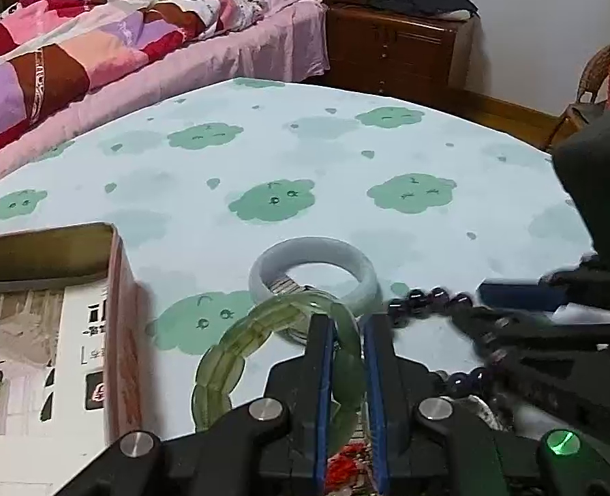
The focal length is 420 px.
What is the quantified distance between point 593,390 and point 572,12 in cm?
184.4

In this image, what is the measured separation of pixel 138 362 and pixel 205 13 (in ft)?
4.062

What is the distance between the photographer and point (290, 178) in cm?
33.0

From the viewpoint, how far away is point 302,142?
14.48 inches

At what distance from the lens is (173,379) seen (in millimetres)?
206

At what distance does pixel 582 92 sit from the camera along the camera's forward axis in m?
0.953

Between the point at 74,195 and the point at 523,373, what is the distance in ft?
1.119

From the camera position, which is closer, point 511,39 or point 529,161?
point 529,161

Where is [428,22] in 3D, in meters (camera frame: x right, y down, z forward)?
(0.441, -0.822, 1.332)

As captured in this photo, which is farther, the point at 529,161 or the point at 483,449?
the point at 529,161

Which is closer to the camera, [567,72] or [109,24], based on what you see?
[109,24]

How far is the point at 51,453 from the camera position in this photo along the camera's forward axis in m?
0.162

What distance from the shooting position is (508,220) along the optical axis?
0.286 meters

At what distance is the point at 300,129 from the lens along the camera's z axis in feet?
1.254

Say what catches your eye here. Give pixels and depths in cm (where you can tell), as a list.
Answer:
- green bracelet [264, 329]
- tablecloth [313, 157]: 35.1 cm

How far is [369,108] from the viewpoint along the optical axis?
414mm

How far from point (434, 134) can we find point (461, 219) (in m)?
0.117

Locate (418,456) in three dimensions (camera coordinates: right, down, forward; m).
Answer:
(0.020, 0.040, 0.071)
